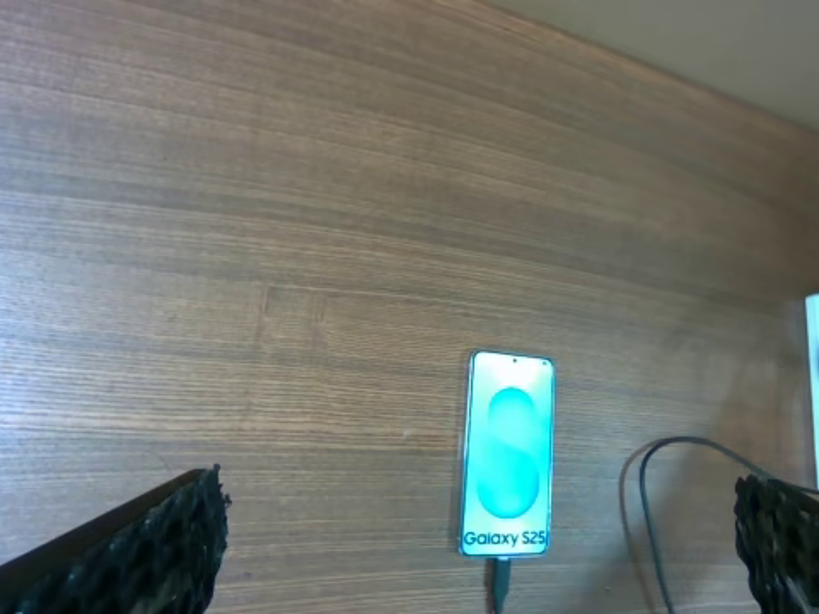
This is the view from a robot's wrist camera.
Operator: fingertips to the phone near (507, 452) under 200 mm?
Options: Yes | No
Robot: No
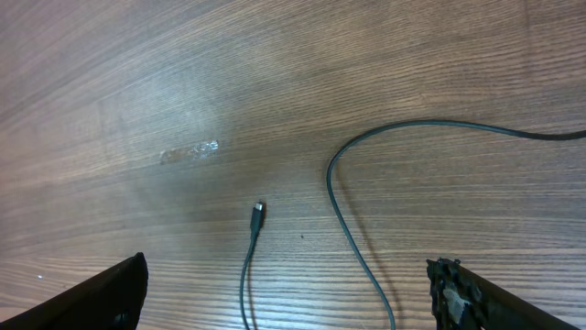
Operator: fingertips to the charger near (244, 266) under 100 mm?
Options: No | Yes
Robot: No
